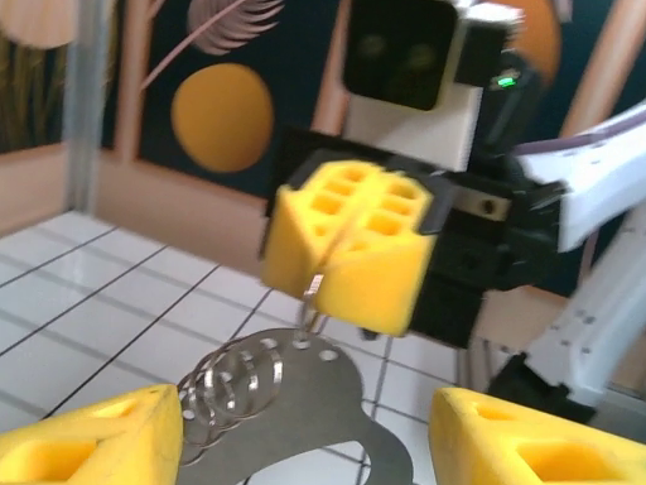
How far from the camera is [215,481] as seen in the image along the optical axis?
0.395ft

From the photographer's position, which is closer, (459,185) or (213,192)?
(459,185)

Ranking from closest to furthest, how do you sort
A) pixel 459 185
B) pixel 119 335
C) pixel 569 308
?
1. pixel 459 185
2. pixel 569 308
3. pixel 119 335

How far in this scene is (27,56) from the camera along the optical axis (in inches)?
28.46

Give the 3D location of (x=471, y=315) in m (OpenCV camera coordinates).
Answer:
(0.059, 0.029, 0.203)

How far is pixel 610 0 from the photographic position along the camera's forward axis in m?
0.635

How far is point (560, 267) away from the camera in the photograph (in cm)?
76.2

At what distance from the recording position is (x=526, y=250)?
299 mm

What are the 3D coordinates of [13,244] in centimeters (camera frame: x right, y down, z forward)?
(-46.7, 0.3, 72.6)

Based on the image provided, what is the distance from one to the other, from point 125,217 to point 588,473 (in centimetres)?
94.6

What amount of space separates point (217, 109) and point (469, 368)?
1.857 feet

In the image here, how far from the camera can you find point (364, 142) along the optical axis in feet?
0.695

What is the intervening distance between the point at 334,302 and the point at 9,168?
2.655ft

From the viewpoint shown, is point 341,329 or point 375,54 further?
point 341,329

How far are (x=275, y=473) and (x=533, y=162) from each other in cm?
36.2

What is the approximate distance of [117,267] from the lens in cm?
74.2

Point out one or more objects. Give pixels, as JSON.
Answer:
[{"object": "keyring", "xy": [319, 422]}]

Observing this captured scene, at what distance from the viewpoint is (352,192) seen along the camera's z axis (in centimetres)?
16.6
